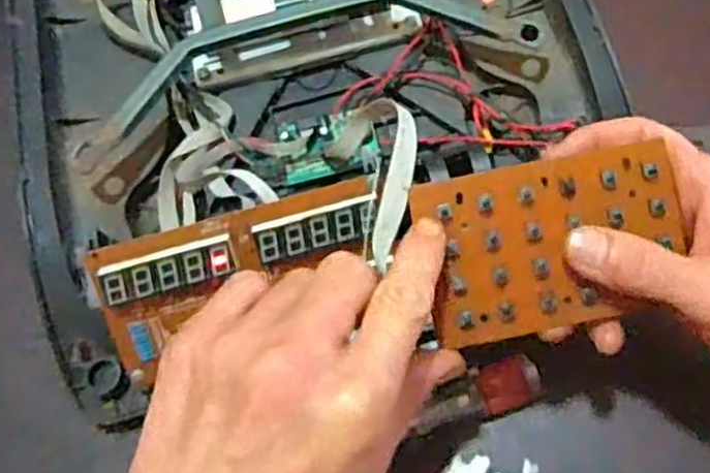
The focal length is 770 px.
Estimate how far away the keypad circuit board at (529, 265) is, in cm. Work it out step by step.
Edges: (442, 268), (685, 219)
Real size ≈ 10.5 cm
Apparent size = √((685 - 442)² + (268 - 219)²) = 248 px
Depth = focal length × real size / apparent size = 770 × 10.5 / 248 = 32.6 cm
